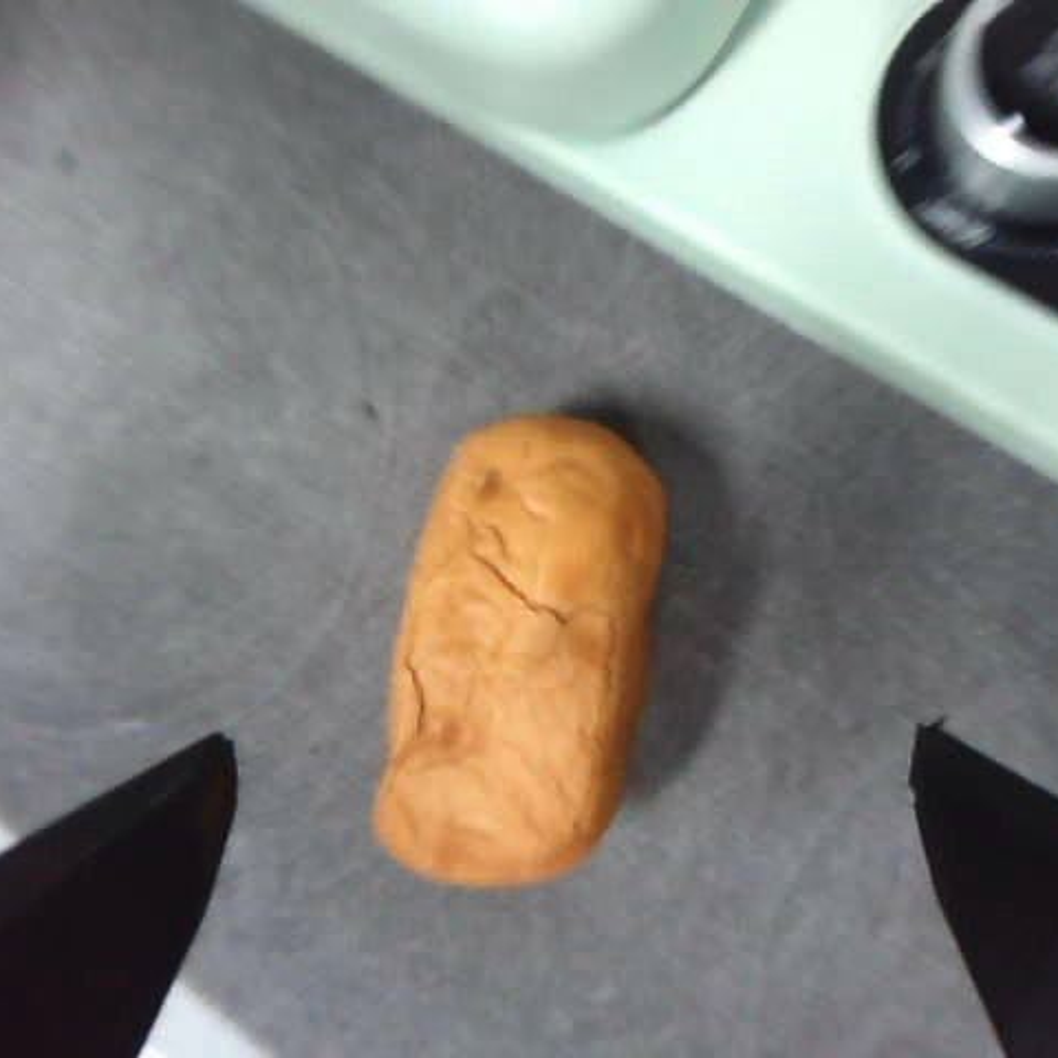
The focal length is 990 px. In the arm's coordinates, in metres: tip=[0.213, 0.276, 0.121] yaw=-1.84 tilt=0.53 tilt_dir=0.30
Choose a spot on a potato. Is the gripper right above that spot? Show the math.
Potato: at (523, 644)
Spot straight below the gripper: (710, 694)
Error right in the picture ≈ -0.025 m
Error up in the picture ≈ 0.012 m
Picture right, in the arm's axes = (cos(yaw), sin(yaw)) = (cos(-1.84), sin(-1.84)) = (-0.266, -0.964)
Picture up, in the arm's axes = (-sin(yaw), cos(yaw)) = (0.964, -0.266)
Move = error right × picture right + error up × picture up = -0.025 × (-0.266, -0.964) + 0.012 × (0.964, -0.266) = (0.018, 0.021) m
New position = tip + move = (0.213, 0.276) + (0.018, 0.021) = (0.231, 0.297) m
Distance to move = √(0.018² + 0.021²) = 0.028 m
Lined up (within 0.02 m)? 0.028 ≥ 0.02, so no
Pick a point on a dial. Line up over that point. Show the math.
Dial: at (1056, 89)
Spot straight below the gripper: (710, 694)
Error right in the picture ≈ 0.059 m
Error up in the picture ≈ 0.091 m
Picture right, in the arm's axes = (cos(yaw), sin(yaw)) = (cos(-1.84), sin(-1.84)) = (-0.266, -0.964)
Picture up, in the arm's axes = (-sin(yaw), cos(yaw)) = (0.964, -0.266)
Move = error right × picture right + error up × picture up = 0.059 × (-0.266, -0.964) + 0.091 × (0.964, -0.266) = (0.072, -0.081) m
New position = tip + move = (0.213, 0.276) + (0.072, -0.081) = (0.285, 0.195) m
Distance to move = √(0.072² + (-0.081)²) = 0.108 m
Already lined up (within 0.02 m)? 0.108 ≥ 0.02, so no
